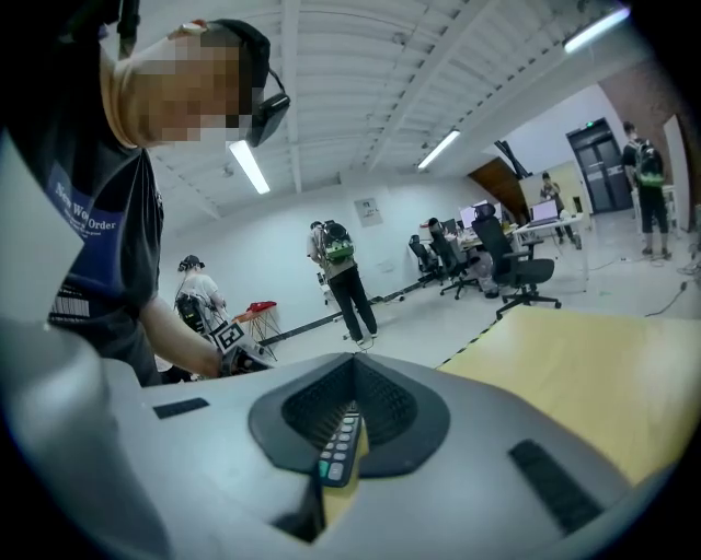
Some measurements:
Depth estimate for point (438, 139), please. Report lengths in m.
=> 2.66
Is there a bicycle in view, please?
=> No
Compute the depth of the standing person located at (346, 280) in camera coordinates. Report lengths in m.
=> 1.85
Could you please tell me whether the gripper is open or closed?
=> Closed around an object
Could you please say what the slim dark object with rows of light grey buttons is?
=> It looks like a remote control.
